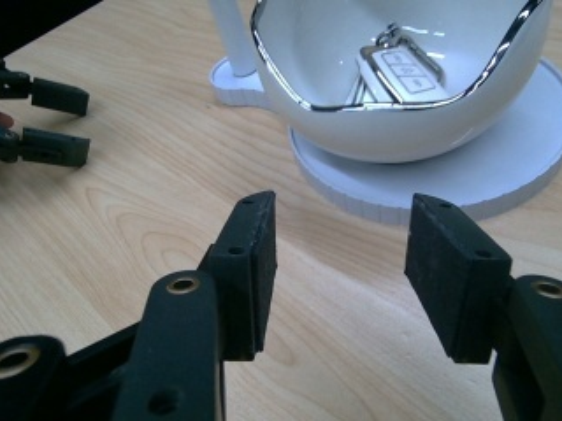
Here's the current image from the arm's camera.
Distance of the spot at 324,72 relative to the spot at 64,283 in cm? Roughly 20.0 cm.
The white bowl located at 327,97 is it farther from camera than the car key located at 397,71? Yes.
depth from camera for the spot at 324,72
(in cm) Roughly 23.7 cm.
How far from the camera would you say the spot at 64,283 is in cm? Roughly 23.2 cm.
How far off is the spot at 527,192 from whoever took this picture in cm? Roughly 18.1 cm.
